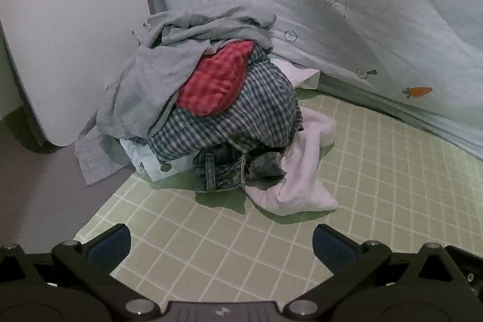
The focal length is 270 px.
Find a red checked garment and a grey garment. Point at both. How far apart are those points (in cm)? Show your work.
Red checked garment: at (218, 80), depth ≈ 39.0 cm
Grey garment: at (148, 69), depth ≈ 42.6 cm
Offset across the image ≈ 12.1 cm
Depth offset = 42.6 - 39.0 = 3.6 cm
Straight-line distance = √(offset across the image² + depth offset²) = √(12.1² + 3.6²) = 12.6 cm
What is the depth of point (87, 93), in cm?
57.4
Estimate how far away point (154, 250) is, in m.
0.357
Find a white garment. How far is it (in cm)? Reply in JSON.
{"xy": [300, 173], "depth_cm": 41.0}
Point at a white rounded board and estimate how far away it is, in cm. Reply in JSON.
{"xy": [63, 3], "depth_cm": 46.4}
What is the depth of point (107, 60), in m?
0.612
